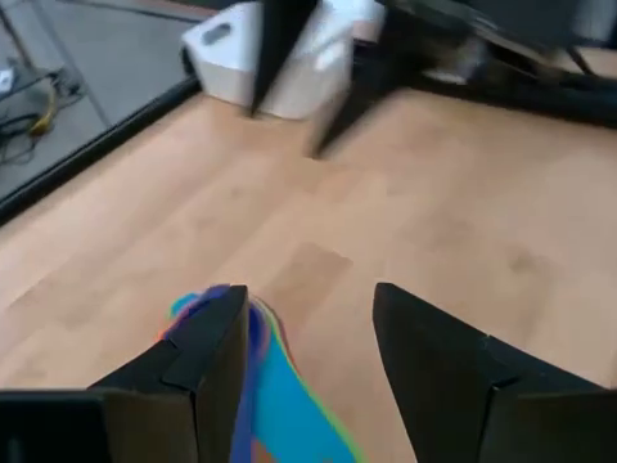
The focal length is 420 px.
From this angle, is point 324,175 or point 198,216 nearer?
point 198,216

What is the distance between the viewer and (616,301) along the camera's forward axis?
0.315 m

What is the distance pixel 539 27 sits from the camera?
14.2 cm

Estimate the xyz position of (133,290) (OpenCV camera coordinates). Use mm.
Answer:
(-155, 51, 354)

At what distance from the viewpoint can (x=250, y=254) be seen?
14.70 inches

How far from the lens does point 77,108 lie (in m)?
2.383

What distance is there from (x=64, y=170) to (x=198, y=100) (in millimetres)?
205

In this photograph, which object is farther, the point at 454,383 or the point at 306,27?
the point at 306,27

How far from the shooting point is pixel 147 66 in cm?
269.3

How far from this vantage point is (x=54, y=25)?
133.00 inches

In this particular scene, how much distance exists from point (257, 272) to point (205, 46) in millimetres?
363

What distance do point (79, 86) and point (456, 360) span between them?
10.128 feet

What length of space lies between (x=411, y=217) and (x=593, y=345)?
16.3 centimetres

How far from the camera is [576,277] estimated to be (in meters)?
0.332

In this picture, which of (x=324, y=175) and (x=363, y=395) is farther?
(x=324, y=175)

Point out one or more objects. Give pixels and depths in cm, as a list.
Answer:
- handles [274,394]: 21.7 cm

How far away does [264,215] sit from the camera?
407mm

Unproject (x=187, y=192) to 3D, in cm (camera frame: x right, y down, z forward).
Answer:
(-13.2, -4.2, 44.1)
